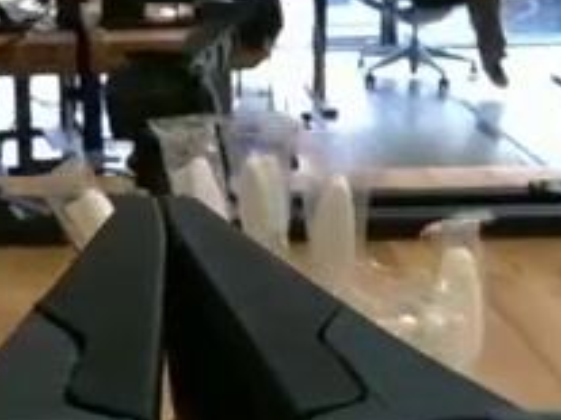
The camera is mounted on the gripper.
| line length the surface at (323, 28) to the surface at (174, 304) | 154 in |
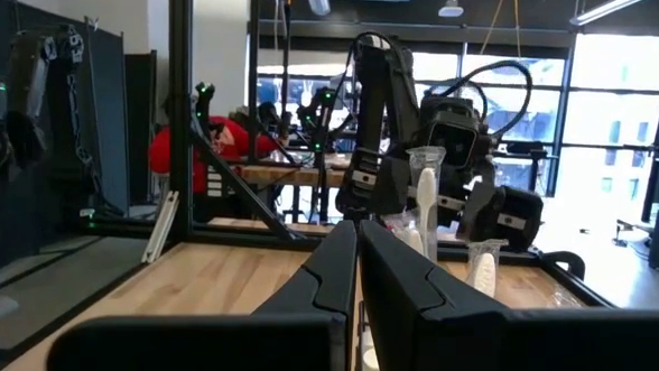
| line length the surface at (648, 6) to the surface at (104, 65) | 209 in |
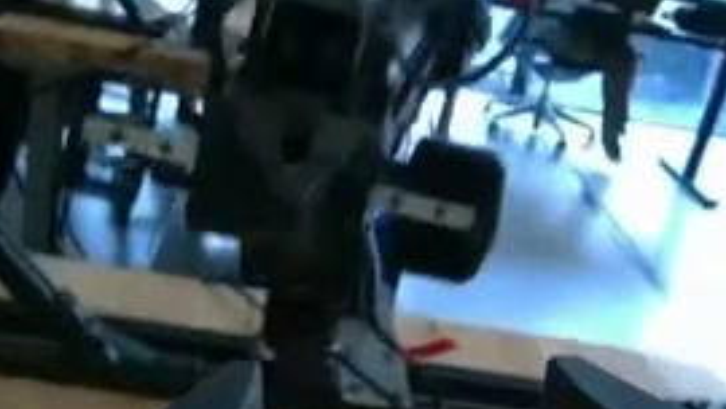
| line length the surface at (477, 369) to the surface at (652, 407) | 23 in |
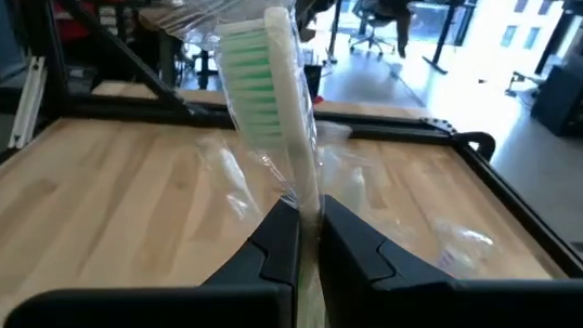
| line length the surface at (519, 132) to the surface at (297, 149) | 125 in |
